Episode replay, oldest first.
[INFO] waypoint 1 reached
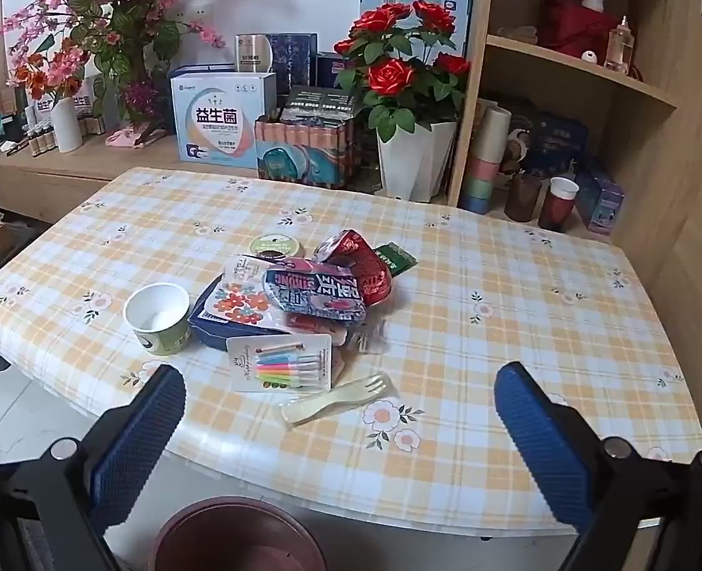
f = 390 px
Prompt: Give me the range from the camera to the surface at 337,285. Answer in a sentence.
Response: The surface at 337,285 sits about 461 millimeters away.

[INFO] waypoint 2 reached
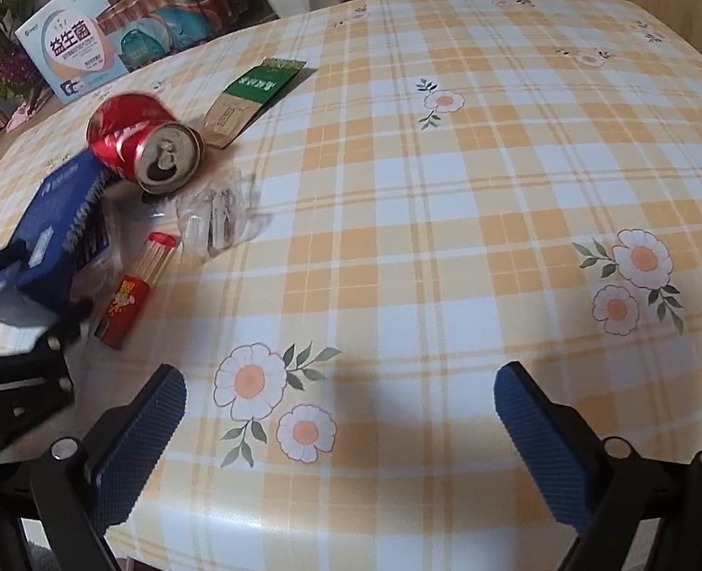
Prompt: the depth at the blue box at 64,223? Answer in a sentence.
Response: It's 201 millimeters away.

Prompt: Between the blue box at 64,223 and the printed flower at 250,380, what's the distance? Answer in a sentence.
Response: It's about 165 millimeters.

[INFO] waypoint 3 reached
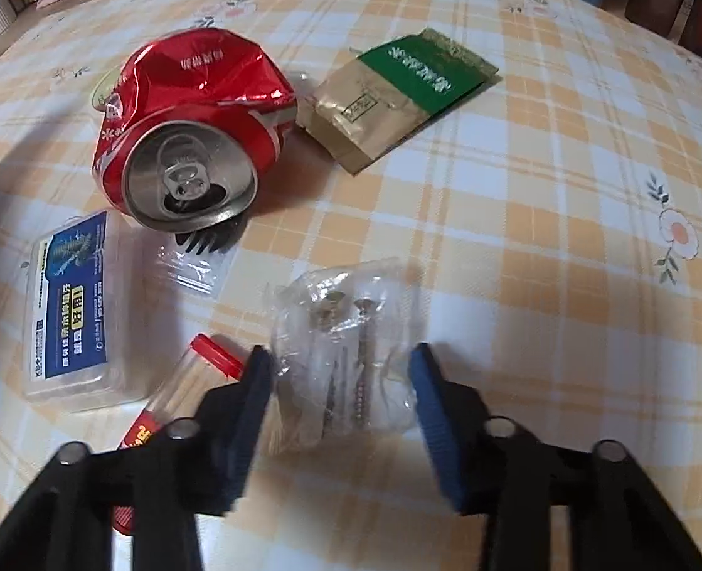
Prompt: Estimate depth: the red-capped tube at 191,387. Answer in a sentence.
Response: I'd estimate 131 millimeters.

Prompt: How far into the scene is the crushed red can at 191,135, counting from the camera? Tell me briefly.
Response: Around 115 millimeters.

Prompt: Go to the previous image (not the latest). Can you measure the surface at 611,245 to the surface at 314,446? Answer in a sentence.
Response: I'd say 179 millimeters.

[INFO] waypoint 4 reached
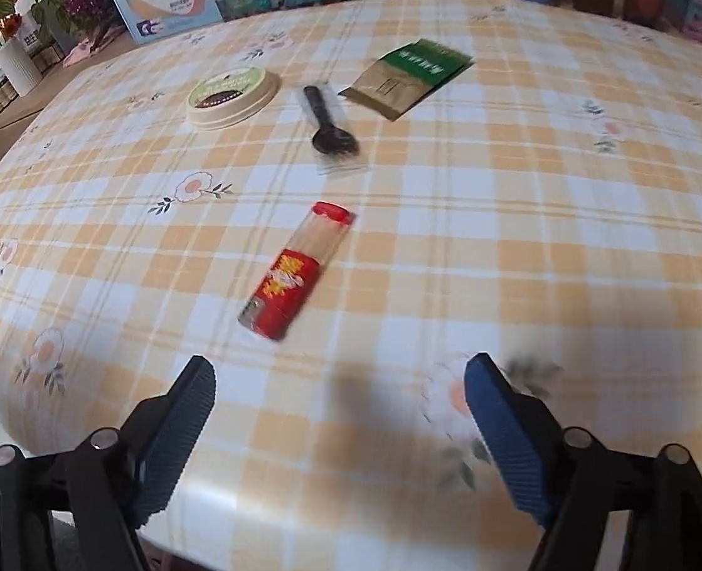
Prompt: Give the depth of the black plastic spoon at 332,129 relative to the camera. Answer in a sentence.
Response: The depth is 264 millimeters.

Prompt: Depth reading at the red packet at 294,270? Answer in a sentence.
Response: The camera is 197 millimeters from the red packet at 294,270.

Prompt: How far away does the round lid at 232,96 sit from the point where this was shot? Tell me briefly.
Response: About 289 millimeters from the camera.

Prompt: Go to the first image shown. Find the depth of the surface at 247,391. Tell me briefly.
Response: Depth: 410 millimeters.

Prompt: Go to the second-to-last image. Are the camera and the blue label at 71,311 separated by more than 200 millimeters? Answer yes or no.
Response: No

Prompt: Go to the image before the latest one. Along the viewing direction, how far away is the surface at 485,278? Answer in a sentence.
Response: It's roughly 144 millimeters from the lens.

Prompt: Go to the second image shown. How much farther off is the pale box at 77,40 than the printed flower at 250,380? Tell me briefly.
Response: By about 322 millimeters.

